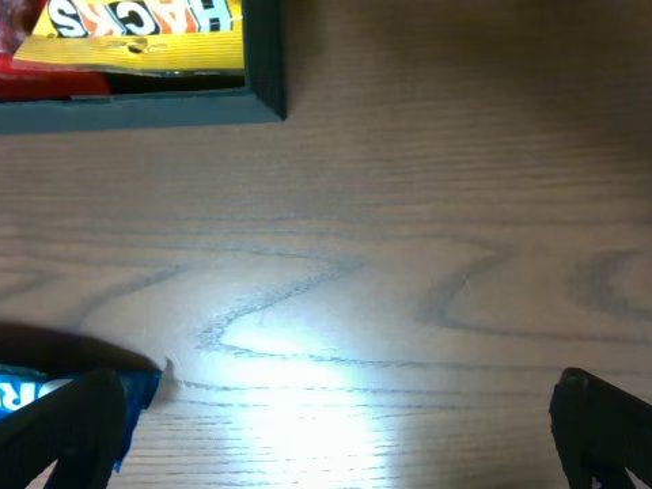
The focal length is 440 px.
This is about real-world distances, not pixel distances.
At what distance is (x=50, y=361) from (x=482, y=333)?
0.28 m

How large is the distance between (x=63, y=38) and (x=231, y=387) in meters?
0.21

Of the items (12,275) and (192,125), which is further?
(12,275)

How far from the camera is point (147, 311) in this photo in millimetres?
280

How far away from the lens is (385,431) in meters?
0.28

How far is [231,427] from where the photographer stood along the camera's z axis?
287mm

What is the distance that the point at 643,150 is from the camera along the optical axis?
0.25 metres

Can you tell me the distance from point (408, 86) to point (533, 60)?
7.2cm

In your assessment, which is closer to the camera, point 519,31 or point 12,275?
point 519,31

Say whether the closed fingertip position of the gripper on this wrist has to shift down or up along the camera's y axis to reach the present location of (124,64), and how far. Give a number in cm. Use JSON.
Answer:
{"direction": "up", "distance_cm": 11.7}

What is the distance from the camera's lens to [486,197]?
0.846 feet

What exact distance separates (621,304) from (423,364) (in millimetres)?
125

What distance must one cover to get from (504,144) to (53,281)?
0.29 m

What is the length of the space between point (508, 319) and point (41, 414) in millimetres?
251

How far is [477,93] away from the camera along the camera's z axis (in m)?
0.25

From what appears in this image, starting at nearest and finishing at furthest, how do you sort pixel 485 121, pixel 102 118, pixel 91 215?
1. pixel 102 118
2. pixel 485 121
3. pixel 91 215

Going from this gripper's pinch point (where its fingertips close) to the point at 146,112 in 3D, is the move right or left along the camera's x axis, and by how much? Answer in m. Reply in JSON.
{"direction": "left", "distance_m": 0.087}

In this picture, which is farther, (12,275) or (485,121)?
(12,275)

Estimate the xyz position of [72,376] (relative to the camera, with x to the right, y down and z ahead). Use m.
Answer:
(-0.148, 0.078, 0.260)

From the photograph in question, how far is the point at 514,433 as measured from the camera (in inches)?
10.86

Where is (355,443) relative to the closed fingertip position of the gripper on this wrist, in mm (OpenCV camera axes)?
(17, 94, 188)

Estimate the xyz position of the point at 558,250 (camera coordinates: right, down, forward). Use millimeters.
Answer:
(139, 4, 259)

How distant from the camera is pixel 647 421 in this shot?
68 mm

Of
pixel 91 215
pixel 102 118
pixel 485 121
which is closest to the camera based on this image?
pixel 102 118

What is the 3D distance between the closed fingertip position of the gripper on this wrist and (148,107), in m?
0.17

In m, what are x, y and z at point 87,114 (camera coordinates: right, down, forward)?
(-0.114, -0.062, 0.212)

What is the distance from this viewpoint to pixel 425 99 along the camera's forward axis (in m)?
0.25
